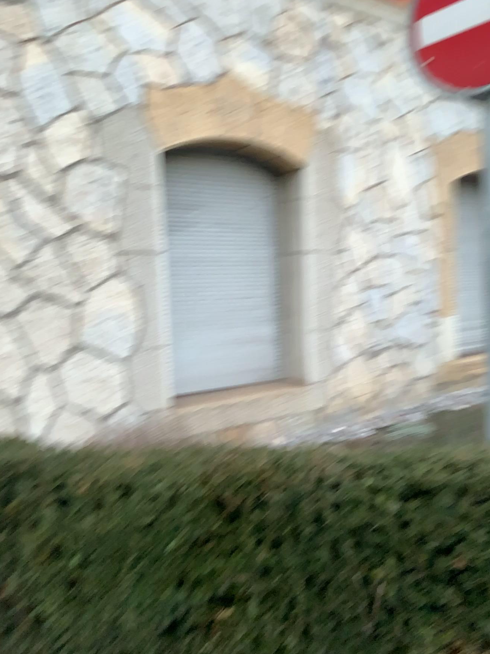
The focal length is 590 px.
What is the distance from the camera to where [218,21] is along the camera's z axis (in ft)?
14.6

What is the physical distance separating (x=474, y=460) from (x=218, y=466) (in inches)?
31.5

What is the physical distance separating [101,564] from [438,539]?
37.8 inches

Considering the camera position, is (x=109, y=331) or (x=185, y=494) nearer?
(x=185, y=494)

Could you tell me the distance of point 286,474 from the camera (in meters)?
1.83

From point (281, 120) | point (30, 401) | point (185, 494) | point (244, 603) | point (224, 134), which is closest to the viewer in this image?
point (244, 603)

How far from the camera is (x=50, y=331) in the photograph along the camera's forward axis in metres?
3.73

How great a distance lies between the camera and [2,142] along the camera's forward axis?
3.51 meters

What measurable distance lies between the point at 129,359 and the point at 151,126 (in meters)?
1.66

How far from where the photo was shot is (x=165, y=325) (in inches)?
183

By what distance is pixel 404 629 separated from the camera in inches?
66.6

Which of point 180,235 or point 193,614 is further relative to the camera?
point 180,235

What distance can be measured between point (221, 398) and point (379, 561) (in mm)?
3240

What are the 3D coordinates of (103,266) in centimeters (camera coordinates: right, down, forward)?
(-94, -40, 394)

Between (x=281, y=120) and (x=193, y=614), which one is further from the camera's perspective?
(x=281, y=120)

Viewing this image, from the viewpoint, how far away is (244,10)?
15.1ft

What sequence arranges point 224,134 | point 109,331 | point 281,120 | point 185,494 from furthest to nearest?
1. point 281,120
2. point 224,134
3. point 109,331
4. point 185,494

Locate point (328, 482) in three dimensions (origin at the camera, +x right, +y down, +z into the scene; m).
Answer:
(0.25, 0.46, 1.78)

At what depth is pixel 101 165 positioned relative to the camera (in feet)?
12.8

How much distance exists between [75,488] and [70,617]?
0.35m

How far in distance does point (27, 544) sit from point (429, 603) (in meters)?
1.18

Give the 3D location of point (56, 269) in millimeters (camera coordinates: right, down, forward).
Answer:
(-1195, -365, 3742)

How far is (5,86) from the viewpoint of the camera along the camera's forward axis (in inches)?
138
